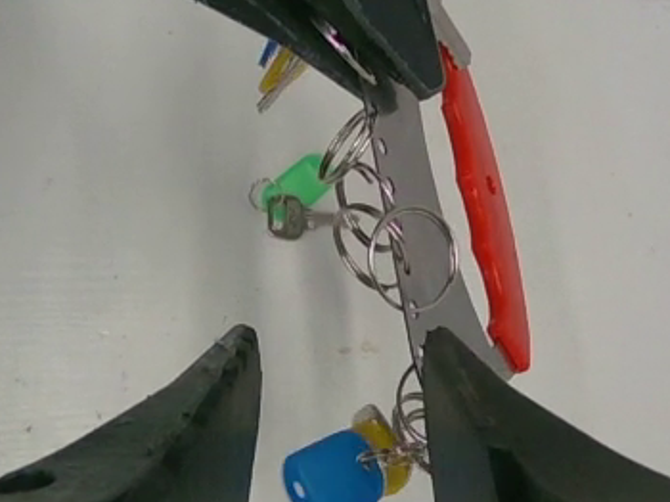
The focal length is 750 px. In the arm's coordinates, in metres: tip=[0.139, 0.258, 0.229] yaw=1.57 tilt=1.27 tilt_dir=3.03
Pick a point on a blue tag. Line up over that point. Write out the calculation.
Blue tag: at (332, 483)
Spot straight below the gripper: (178, 453)
Gap right in the image ≈ 0.020 m
Gap up in the image ≈ -0.022 m
Image right, in the arm's axes = (cos(yaw), sin(yaw)) = (cos(1.57), sin(1.57)) = (0.001, 1.000)
Image up, in the arm's axes = (-sin(yaw), cos(yaw)) = (-1.000, 0.001)
Move = gap right × image right + gap up × image up = 0.020 × (0.001, 1.000) + (-0.022) × (-1.000, 0.001) = (0.022, 0.020) m
Target = tip + move = (0.139, 0.258) + (0.022, 0.020) = (0.161, 0.278) m
Distance to move = √(0.022² + 0.020²) = 0.030 m
Already lined up (within 0.02 m)? 0.030 ≥ 0.02, so no
